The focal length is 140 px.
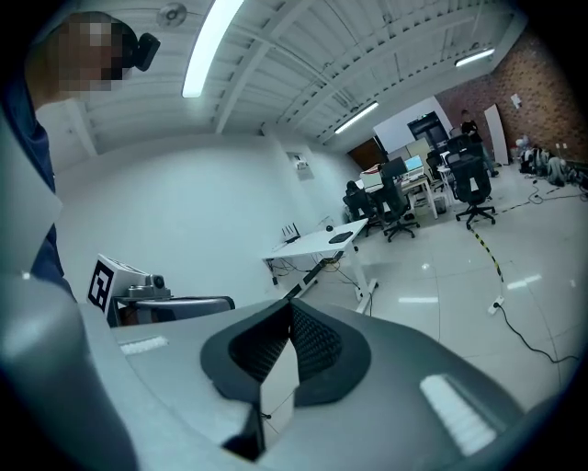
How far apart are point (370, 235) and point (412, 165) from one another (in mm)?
1647

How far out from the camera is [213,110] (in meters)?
1.44

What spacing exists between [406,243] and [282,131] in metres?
2.92

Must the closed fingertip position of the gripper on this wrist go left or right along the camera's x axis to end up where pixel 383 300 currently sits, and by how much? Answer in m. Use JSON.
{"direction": "right", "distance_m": 0.893}

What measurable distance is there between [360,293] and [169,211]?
219.1 centimetres

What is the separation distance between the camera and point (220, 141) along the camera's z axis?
5.614ft

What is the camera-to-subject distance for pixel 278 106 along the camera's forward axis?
192.8 centimetres

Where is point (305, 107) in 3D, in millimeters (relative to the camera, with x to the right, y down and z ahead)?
(270, -2351, 2102)

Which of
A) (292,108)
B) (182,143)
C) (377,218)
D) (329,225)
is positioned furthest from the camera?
(377,218)

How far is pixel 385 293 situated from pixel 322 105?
11.284 feet

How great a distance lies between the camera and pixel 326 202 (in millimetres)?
2645

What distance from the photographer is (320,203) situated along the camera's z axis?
250.4 cm

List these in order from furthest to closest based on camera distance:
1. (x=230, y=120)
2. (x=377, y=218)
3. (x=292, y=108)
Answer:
(x=377, y=218), (x=292, y=108), (x=230, y=120)

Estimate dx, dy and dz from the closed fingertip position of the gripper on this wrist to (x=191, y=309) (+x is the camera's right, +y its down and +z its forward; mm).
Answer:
(-84, 19, -5)

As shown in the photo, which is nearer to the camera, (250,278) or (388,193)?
(250,278)

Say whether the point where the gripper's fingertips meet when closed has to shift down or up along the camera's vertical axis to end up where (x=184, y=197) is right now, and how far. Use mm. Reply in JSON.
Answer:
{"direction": "up", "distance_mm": 437}

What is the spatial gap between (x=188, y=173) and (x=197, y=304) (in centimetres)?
187.5

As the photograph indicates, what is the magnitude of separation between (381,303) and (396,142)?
17.131ft

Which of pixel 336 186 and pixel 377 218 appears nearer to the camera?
pixel 377 218

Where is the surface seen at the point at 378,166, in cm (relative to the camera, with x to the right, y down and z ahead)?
(126.9, -93.3, 170.8)

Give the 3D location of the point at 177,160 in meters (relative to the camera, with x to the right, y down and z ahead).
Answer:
(-1.383, -0.865, 1.303)

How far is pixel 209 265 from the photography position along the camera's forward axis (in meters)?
1.35

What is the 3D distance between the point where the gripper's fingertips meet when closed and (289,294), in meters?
1.89

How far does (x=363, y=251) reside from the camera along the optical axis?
2.25m

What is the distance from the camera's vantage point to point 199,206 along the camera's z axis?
4.630 ft

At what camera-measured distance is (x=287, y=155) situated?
224.0 centimetres

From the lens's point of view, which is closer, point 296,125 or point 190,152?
point 190,152
